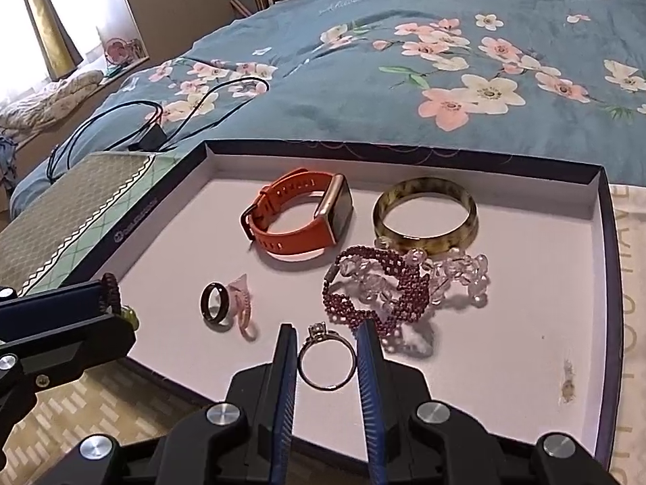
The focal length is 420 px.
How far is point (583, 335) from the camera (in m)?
0.163
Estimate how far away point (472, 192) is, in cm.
24.6
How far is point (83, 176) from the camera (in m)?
0.433
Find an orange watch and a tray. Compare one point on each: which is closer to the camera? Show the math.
Orange watch: at (327, 228), depth ≈ 23.3 cm
Tray: at (496, 359), depth ≈ 16.8 cm
Depths: 16.8 < 23.3
Closer to the camera: tray
